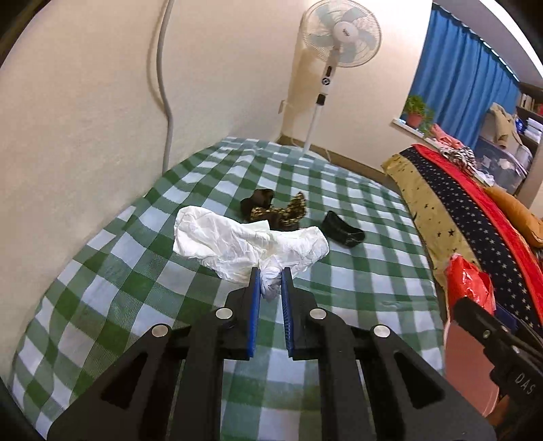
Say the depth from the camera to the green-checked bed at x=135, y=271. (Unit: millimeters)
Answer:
169
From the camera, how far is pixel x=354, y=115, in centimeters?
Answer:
123.6
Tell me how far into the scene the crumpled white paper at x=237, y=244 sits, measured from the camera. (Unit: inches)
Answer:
4.7
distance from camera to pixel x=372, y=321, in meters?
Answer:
0.197
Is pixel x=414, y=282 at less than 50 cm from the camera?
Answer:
yes
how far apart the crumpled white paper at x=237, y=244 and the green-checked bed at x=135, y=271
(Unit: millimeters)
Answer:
128
